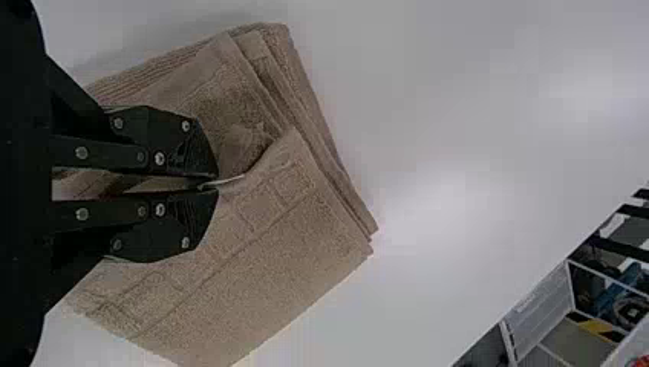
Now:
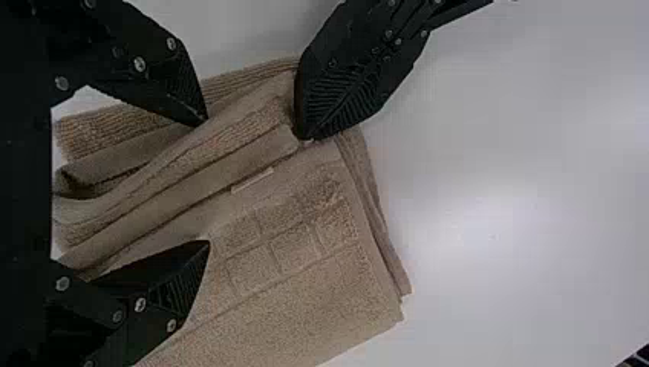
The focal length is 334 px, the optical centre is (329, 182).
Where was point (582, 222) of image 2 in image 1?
[496, 144]
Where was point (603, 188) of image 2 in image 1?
[510, 112]
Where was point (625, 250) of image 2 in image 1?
[536, 171]
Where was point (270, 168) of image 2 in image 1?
moved
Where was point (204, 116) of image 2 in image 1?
moved
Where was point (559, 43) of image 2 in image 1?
out of view
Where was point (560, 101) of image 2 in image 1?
[462, 29]
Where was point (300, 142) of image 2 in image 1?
moved
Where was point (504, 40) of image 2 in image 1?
out of view
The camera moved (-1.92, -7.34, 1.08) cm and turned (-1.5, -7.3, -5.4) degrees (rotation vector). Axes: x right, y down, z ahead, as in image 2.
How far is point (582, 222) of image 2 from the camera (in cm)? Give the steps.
In image 1: (496, 144)
Lens distortion: small
With the camera's turn undone = (496, 144) rotated by (1.5, 7.3, 5.4) degrees = (557, 151)
Parallax in y = 151 − 222 = -71 px
Pixels from centre = 151 − 182 = -31 px
Depth = (focal length × move down − pixels from centre × move ahead) / parallax = (334 × (-7.34) − (-31) × 1.08) / (-71) = (-2451.56 − (-33.48)) / (-71) = -2418.08 / (-71) = 34.1 cm
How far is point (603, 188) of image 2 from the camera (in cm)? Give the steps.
In image 1: (510, 112)
Lens distortion: small
With the camera's turn undone = (510, 112) rotated by (1.5, 7.3, 5.4) degrees = (578, 118)
Parallax in y = 118 − 188 = -70 px
Pixels from centre = 118 − 182 = -64 px
Depth = (focal length × move down − pixels from centre × move ahead) / parallax = (334 × (-7.34) − (-64) × 1.08) / (-70) = (-2451.56 − (-69.12)) / (-70) = -2382.44 / (-70) = 34.0 cm
